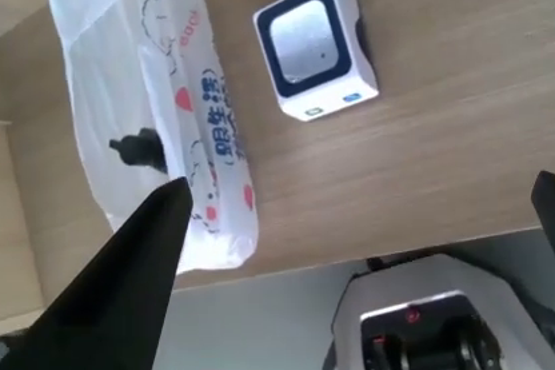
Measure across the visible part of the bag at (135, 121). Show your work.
Real size ≈ 18.6 cm
Endpoints: (75, 134), (228, 102)
Size in the image = √((228 - 75)² + (134 - 102)²) = 156 px
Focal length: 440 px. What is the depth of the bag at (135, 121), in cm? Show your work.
Depth = focal length × real size / size in the image = 440 × 18.6 / 156 = 52.5 cm
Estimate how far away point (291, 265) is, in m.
0.52
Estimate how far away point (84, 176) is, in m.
0.67
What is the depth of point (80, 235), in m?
0.68
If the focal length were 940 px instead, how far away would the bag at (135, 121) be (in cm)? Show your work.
Depth = focal length × real size / size in the image = 940 × 18.6 / 156 = 112.1 cm
